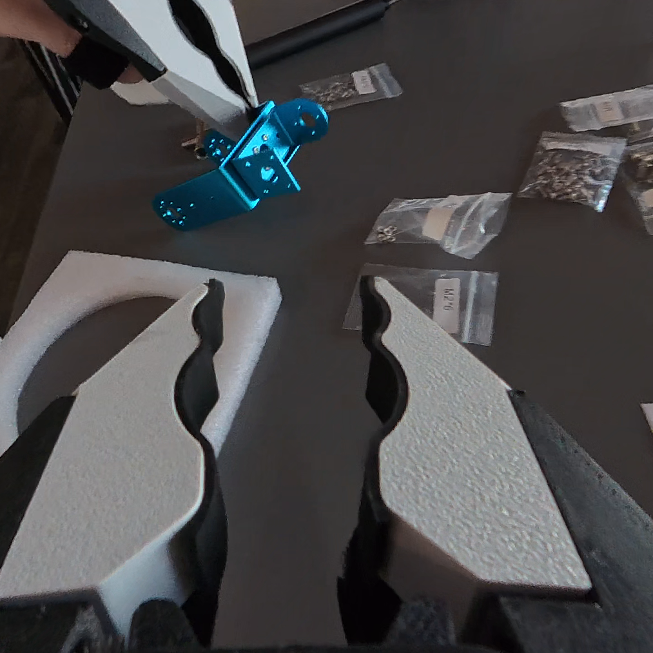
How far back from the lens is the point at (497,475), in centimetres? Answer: It's about 7.9 centimetres away.
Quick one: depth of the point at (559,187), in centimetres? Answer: Roughly 26.5 centimetres from the viewpoint.
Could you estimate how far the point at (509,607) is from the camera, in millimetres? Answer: It's about 62 millimetres away.
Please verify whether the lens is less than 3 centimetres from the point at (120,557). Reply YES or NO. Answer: NO
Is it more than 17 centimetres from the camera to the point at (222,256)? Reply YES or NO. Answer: YES
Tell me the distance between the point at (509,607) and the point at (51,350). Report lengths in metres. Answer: roughly 0.235 metres
